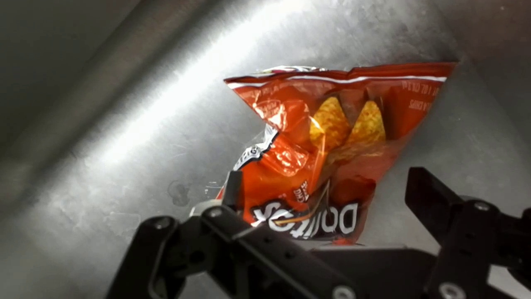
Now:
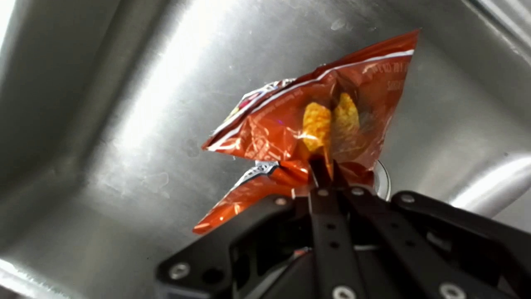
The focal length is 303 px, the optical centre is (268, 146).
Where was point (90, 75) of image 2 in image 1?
[79, 73]
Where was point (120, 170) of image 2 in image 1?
[83, 197]
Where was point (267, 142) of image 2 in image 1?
moved
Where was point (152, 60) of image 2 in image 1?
[164, 76]
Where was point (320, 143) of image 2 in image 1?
moved
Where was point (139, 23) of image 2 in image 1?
[162, 28]
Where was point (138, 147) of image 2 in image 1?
[115, 175]
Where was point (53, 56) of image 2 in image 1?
[22, 36]
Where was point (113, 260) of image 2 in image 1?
out of view
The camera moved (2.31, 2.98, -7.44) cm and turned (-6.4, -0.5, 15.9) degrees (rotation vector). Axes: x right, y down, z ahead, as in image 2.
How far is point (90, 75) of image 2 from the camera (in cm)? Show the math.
Match in image 1: (79, 73)
Lens distortion: small
Corrected for the turn = (79, 73) rotated by (6.4, 0.5, -15.9) degrees = (61, 93)
Shift in x = 61 − 90 = -29 px
Pixels from centre = 61 − 268 = -207 px
Depth = (focal length × move right − pixels from centre × move ahead) ÷ shift = (303 × 2.31 − (-207) × (-7.44)) ÷ (-29) = (699.93 − 1540.08) ÷ (-29) = -840.15 ÷ (-29) = 29.0 cm
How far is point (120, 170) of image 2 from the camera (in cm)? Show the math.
Match in image 1: (83, 197)
Lens distortion: small
Corrected for the turn = (83, 197) rotated by (6.4, 0.5, -15.9) degrees = (106, 210)
Shift in y = 210 − 170 = 40 px
Pixels from centre = 210 − 146 = 64 px
Depth = (focal length × move down − pixels from centre × move ahead) ÷ shift = (303 × 2.98 − 64 × (-7.44)) ÷ 40 = (902.94 − (-476.16)) ÷ 40 = 1379.1 ÷ 40 = 34.5 cm
